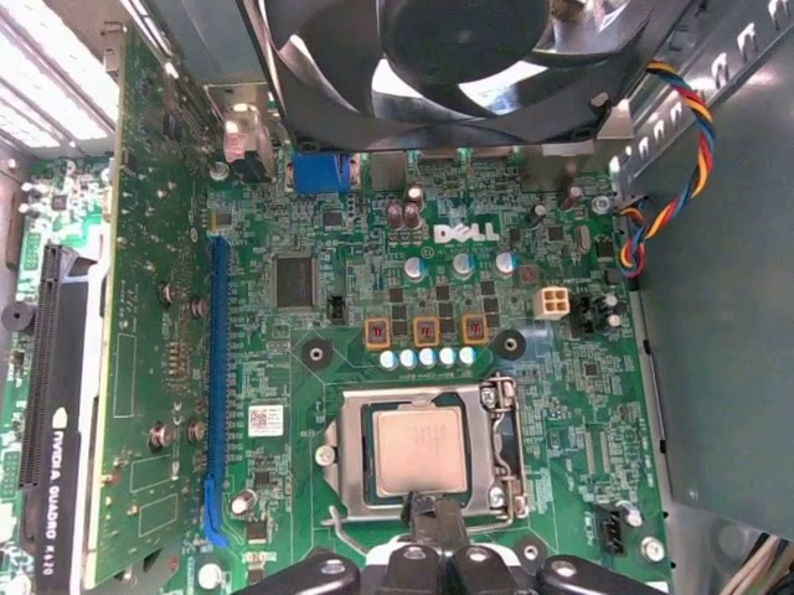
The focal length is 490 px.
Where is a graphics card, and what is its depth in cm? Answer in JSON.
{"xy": [62, 373], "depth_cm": 11.7}
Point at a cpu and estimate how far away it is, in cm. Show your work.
Pixel: (422, 450)
Edge pixels: (375, 452), (464, 447)
Size in pixels = √((464 - 375)² + (452 - 447)²) = 89 px
Actual size ≈ 3.2 cm
Distance from the camera = focal length × actual size / size in pixels = 490 × 3.2 / 89 = 17.6 cm
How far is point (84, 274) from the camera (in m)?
0.123
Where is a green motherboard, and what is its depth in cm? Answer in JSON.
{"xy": [374, 274], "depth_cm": 19.6}
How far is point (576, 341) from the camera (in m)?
0.191
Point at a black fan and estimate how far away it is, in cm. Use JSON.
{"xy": [459, 63], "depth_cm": 11.6}
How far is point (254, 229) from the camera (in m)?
0.200
